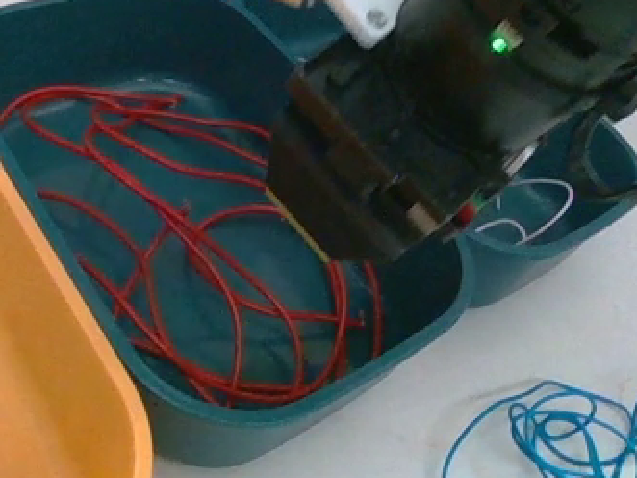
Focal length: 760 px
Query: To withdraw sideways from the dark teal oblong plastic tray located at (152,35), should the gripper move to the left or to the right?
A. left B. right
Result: B
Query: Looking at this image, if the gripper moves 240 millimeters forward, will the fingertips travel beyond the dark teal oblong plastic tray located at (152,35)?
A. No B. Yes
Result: A
